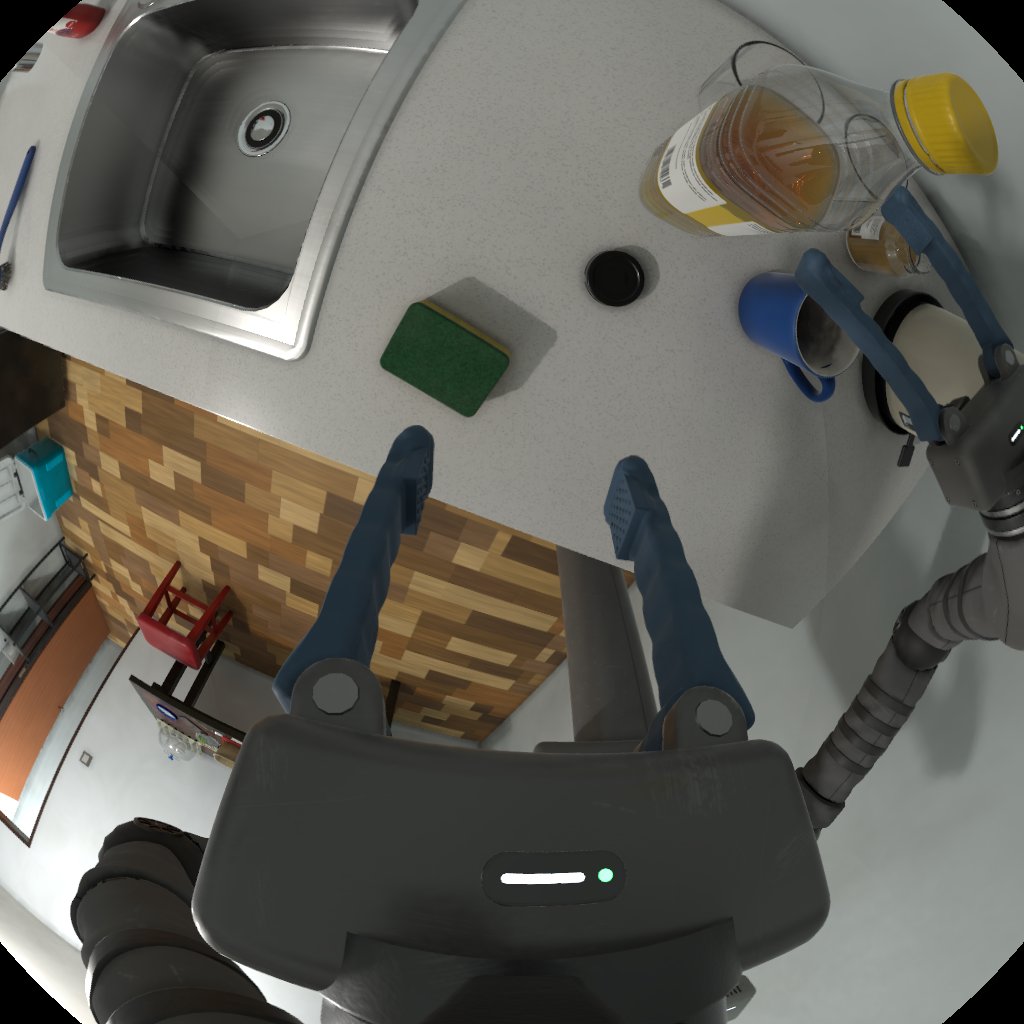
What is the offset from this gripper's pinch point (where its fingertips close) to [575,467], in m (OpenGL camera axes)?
(0.058, 0.028, -0.220)

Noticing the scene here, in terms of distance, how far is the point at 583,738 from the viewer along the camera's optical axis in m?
0.561

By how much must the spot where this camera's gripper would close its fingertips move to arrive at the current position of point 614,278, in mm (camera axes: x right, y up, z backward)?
(79, 173, -107)

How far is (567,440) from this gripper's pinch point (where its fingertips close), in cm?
21.6

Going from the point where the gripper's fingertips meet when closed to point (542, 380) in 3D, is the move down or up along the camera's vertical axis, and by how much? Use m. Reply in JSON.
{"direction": "up", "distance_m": 0.101}

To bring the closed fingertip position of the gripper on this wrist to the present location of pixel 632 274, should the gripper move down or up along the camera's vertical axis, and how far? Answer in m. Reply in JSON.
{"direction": "up", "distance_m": 0.178}

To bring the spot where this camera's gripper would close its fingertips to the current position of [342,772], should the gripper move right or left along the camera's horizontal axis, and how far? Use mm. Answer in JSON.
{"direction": "left", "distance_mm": 29}

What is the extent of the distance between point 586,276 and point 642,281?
4.7cm

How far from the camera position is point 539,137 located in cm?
22.5

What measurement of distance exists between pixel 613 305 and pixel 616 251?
0.047 m

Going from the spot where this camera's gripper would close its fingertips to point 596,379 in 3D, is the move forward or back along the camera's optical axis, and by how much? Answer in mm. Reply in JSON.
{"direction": "forward", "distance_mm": 170}

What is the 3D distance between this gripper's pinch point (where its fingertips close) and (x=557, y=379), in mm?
202

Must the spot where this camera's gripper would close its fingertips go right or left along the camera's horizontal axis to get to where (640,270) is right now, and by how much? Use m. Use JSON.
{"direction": "right", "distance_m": 0.100}

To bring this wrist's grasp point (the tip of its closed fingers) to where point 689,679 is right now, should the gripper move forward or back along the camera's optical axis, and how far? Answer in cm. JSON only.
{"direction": "back", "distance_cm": 9.1}

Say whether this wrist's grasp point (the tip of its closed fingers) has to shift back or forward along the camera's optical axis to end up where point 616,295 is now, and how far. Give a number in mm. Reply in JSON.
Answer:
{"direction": "forward", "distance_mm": 116}

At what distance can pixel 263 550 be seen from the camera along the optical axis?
65.91 inches

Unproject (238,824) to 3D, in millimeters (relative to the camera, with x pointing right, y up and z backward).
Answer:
(-37, -42, -34)

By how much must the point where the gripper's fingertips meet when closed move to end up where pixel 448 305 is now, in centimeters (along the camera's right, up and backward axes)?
(-5.9, 16.0, -13.4)

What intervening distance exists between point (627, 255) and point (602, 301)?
0.150 ft

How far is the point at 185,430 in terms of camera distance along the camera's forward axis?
4.325 ft
